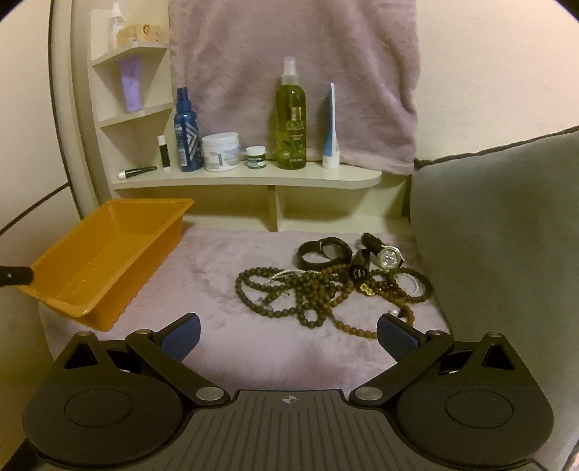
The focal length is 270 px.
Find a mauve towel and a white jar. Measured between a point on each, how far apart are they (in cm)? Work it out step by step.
Mauve towel: pixel (224, 261), depth ~ 38.8 cm
White jar: pixel (221, 152), depth ~ 41.3 cm
Gap across the image ~ 17.5 cm
Depth gap = 41.3 - 38.8 = 2.5 cm
Straight-line distance = sqrt(gap across the image**2 + depth gap**2) = sqrt(17.5**2 + 2.5**2) = 17.7 cm
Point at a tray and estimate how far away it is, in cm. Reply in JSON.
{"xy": [145, 275], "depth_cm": 33.7}
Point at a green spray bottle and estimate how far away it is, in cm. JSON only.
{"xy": [291, 119], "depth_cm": 38.0}
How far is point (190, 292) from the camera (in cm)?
33.2
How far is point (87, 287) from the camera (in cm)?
34.0
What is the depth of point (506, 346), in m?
0.06
